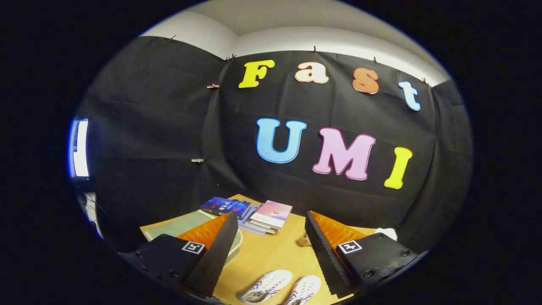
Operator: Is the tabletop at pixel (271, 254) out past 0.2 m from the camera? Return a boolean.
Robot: true
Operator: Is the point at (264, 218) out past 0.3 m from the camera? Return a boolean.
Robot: true
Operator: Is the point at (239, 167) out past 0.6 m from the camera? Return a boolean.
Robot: true
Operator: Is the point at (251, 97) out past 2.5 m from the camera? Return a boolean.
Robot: false
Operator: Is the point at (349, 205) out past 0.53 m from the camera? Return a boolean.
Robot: true
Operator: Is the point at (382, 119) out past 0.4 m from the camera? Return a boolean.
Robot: true
